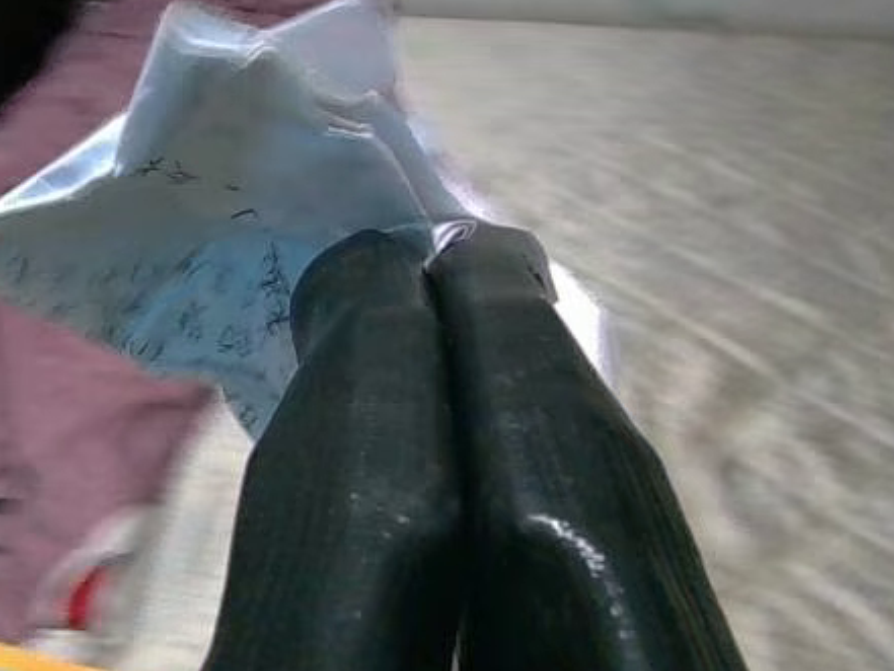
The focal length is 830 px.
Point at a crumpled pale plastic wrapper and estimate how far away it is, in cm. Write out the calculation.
Pixel: (219, 211)
Endpoints: (101, 344), (393, 47)
Size in the image = √((393 − 101)² + (344 − 47)²) = 417 px
Real size ≈ 5.6 cm
Depth = focal length × real size ÷ size in the image = 830 × 5.6 ÷ 417 = 11.1 cm
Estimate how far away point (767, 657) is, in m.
0.457
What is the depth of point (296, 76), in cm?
9.1
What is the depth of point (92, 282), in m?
0.104
